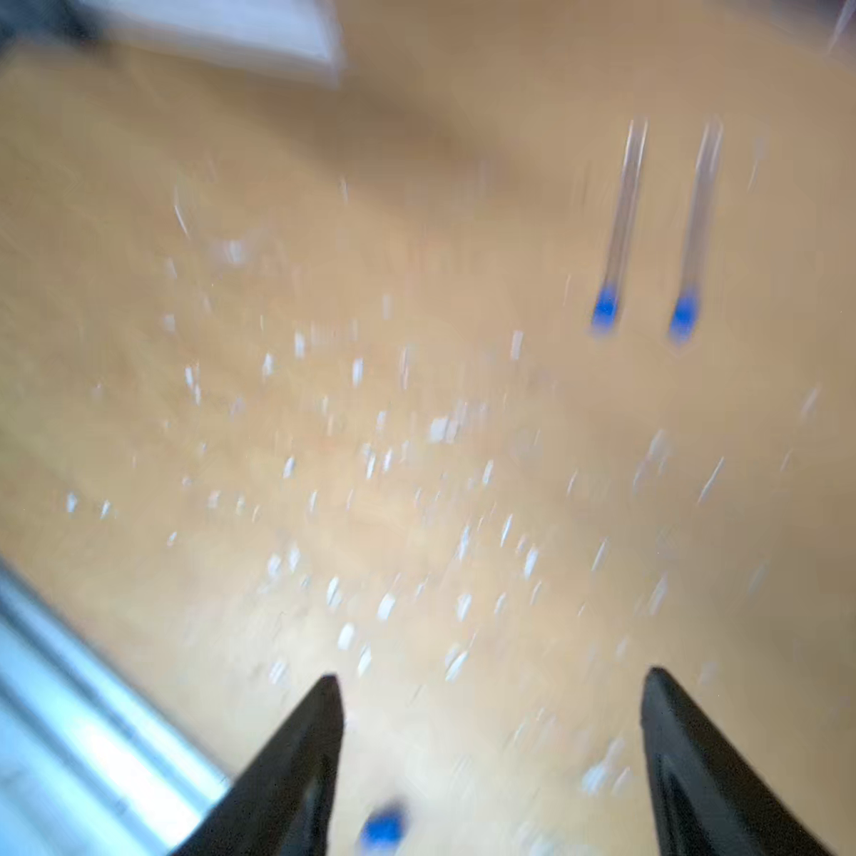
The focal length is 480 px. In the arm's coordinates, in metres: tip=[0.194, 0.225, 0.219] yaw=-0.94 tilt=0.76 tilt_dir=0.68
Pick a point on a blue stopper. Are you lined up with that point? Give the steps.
Blue stopper: pixel (604, 310)
Spot straight below the gripper: (501, 618)
Gap right in the picture ≈ 0.074 m
Gap up in the picture ≈ 0.195 m
Picture right, in the arm's axes = (cos(yaw), sin(yaw)) = (cos(-0.94), sin(-0.94)) = (0.590, -0.808)
Picture up, in the arm's axes = (-sin(yaw), cos(yaw)) = (0.808, 0.590)
Move = gap right · picture right + gap up · picture up = 0.074 · (0.590, -0.808) + 0.195 · (0.808, 0.590) = (0.201, 0.055) m
New position = tip + move = (0.194, 0.225) + (0.201, 0.055) = (0.395, 0.280) m
Distance to move = √(0.201² + 0.055²) = 0.208 m
Lined up (within 0.02 m)? 0.208 ≥ 0.02, so no
